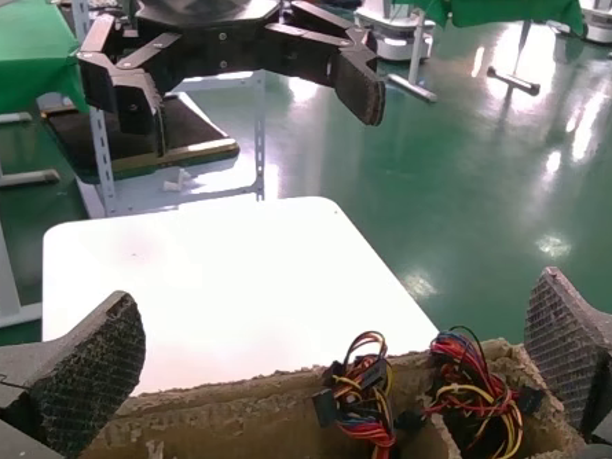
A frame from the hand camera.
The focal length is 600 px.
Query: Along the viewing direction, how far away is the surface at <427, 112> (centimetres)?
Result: 361.1 cm
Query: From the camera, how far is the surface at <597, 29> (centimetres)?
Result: 519.4 cm
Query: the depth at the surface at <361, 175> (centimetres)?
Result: 288.8 cm
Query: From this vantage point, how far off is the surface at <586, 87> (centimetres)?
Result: 406.4 cm
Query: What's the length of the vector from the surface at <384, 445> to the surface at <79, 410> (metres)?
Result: 0.369 m
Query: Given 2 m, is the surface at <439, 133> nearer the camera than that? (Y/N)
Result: N
